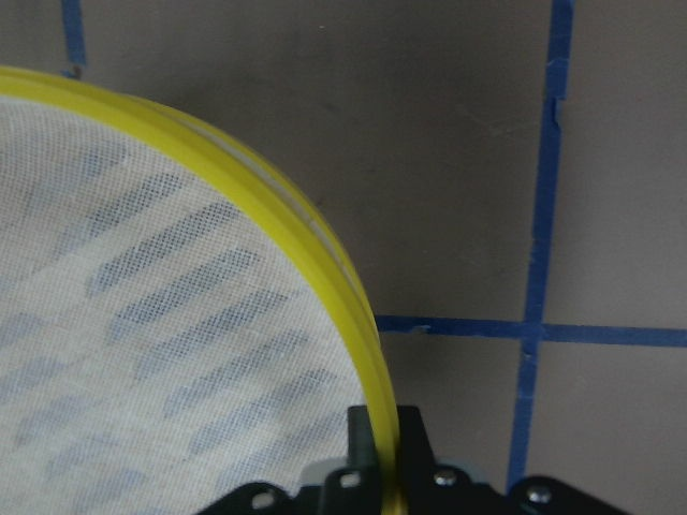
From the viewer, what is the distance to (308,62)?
0.804 ft

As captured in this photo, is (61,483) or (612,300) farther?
(612,300)

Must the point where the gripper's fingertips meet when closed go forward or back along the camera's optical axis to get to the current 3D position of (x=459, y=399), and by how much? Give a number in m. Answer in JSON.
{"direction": "forward", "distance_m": 0.120}

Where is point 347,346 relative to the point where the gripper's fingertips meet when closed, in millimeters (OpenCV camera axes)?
(-11, -34, -28)

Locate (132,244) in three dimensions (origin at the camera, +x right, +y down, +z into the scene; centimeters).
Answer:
(-6.7, -0.4, 15.6)

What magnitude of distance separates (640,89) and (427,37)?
0.337 ft

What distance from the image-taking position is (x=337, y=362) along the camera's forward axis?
15.8 cm

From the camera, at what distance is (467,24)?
0.767 ft

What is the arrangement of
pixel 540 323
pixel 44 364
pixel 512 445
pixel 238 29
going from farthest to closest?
pixel 512 445 → pixel 540 323 → pixel 238 29 → pixel 44 364

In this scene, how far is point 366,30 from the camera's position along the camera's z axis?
239 mm

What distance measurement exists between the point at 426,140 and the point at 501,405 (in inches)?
5.99

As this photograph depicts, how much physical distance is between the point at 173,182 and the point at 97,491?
0.11 m

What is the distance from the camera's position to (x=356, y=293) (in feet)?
0.47

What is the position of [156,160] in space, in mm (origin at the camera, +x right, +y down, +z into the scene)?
(-56, -29, 147)

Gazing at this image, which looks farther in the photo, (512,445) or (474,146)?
(512,445)

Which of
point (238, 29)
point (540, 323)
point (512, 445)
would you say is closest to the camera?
point (238, 29)

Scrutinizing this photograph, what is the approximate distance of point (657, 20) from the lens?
0.740 ft

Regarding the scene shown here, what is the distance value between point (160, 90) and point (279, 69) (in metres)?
0.06

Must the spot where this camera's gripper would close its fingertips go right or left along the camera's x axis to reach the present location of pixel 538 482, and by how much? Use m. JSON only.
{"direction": "right", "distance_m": 0.030}

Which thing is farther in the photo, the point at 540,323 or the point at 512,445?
the point at 512,445

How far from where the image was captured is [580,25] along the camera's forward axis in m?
0.23

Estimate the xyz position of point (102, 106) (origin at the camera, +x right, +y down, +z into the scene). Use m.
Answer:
(-0.061, -0.038, 0.125)

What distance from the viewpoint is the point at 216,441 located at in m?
0.17

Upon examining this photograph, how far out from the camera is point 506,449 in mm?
287

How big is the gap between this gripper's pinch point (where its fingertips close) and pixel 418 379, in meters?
0.12

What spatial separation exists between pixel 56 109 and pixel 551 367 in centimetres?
25.5

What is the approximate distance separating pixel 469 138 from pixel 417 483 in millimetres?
178
